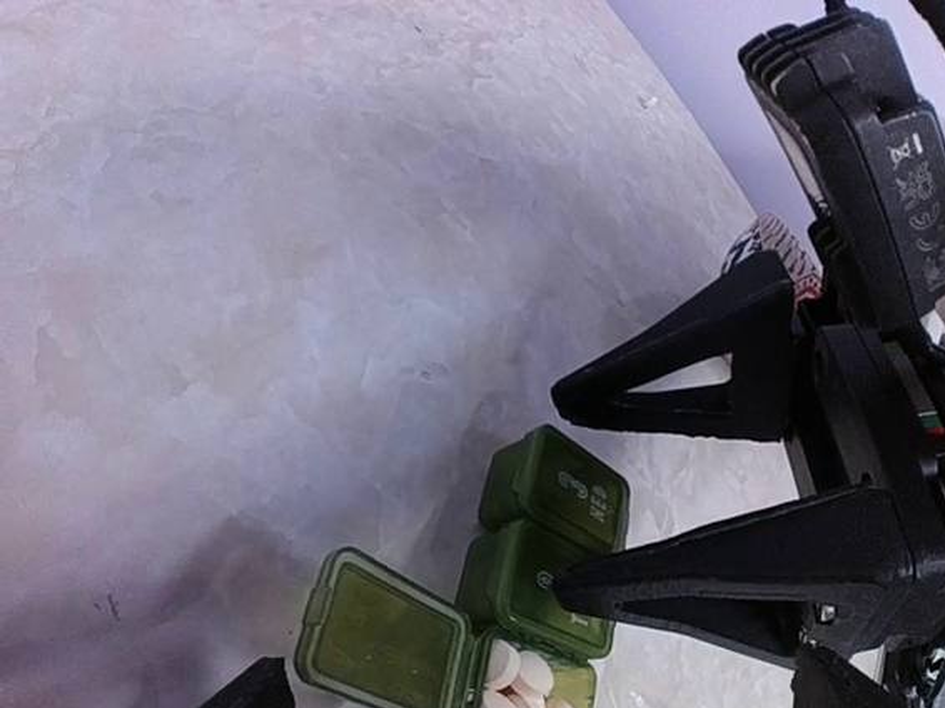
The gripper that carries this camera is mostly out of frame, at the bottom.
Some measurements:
Question: How far are the gripper fingertips from the white-symbol label at (915, 159), in m?
Answer: 0.106 m

Question: Gripper aimed at the hinged lid at (381, 638), within 0.05 m? (Y/N)
Answer: Y

Question: After going 0.03 m forward, am I still short of the hinged lid at (381, 638)? (Y/N)
Answer: N

